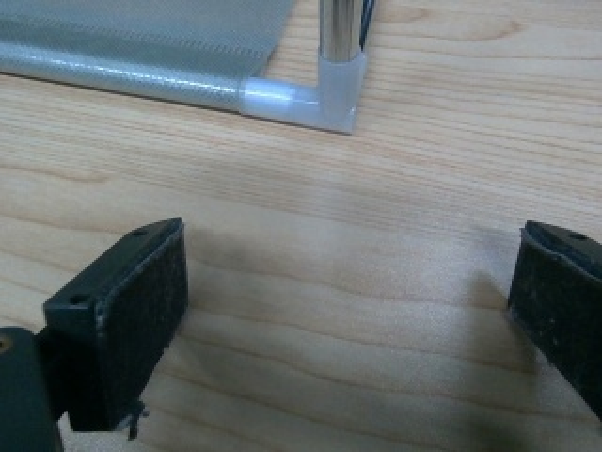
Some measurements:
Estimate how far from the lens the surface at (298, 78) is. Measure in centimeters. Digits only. 14
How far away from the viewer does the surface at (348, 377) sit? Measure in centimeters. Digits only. 9
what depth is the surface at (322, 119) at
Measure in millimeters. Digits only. 123
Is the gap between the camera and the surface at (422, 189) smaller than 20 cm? Yes
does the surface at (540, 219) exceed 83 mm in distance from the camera Yes
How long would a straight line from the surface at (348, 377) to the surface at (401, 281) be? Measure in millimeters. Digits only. 27
